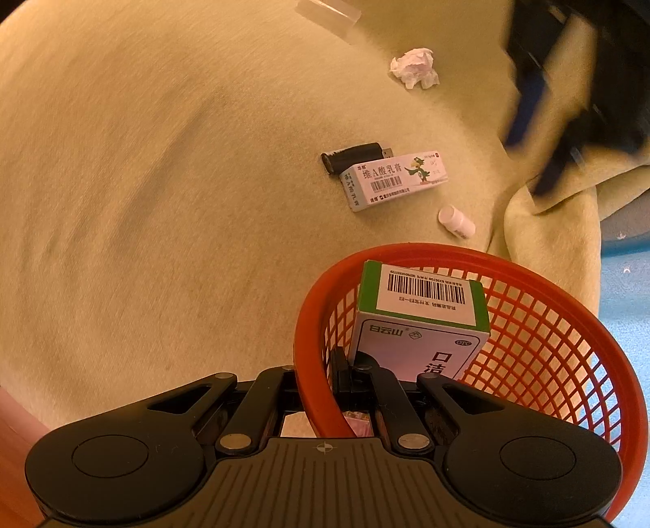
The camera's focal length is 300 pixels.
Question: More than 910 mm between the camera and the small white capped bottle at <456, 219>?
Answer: no

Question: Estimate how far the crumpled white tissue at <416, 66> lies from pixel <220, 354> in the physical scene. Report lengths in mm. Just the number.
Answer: 442

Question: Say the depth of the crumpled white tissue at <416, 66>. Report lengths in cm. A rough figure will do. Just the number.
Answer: 32

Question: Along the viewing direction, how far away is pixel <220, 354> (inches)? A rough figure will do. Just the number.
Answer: 10

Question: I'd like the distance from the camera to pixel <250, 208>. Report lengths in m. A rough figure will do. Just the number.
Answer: 0.28

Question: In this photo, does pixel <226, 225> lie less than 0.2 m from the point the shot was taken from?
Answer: no

